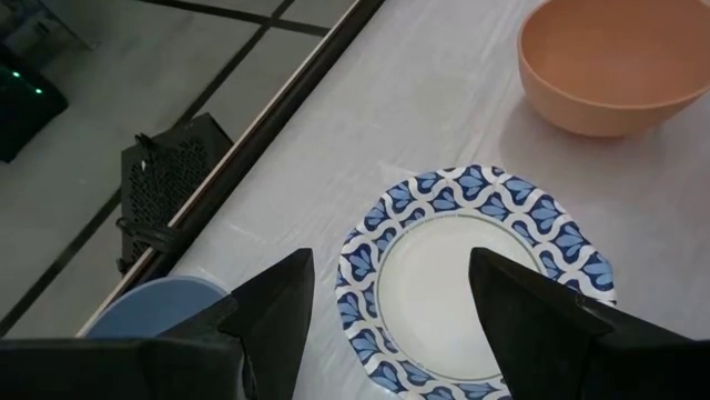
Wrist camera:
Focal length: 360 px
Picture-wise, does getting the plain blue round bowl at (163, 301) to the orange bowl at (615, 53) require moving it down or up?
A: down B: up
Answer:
B
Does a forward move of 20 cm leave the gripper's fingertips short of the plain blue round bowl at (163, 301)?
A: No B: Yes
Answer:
A
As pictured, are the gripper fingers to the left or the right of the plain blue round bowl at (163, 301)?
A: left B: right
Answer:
B
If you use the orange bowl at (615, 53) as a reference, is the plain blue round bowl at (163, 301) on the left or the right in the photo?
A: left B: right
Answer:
A
